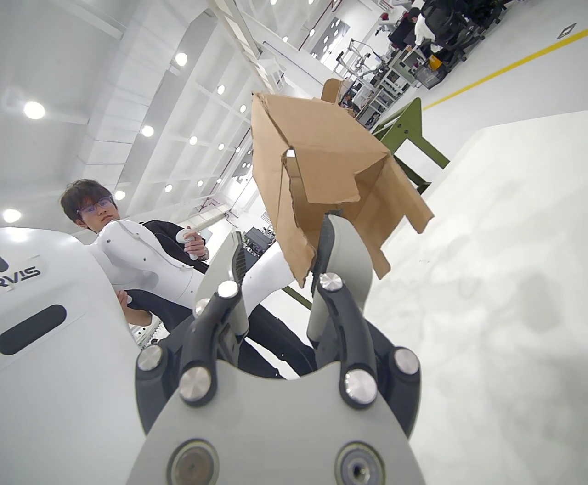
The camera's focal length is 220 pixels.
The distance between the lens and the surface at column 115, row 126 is 109.6 inches.
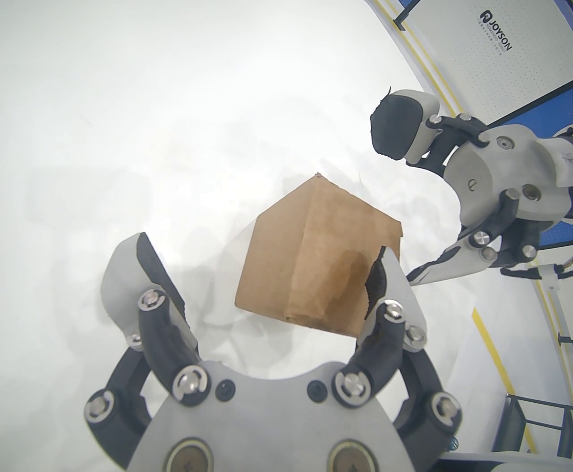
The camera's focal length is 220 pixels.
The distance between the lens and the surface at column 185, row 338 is 2.9 inches.
